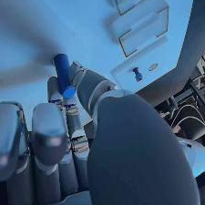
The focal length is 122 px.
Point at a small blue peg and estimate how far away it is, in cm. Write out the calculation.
Location: (62, 74)
Edges: (59, 53), (68, 96)
Size in the image = sqrt((68 - 59)^2 + (96 - 53)^2) = 44 px
True size: about 4.2 cm
Distance from the camera = focal length * true size / size in the image = 122 * 4.2 / 44 = 11.6 cm
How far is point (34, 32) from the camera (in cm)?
9.6
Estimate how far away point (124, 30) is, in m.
0.12
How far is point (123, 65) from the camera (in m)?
0.20
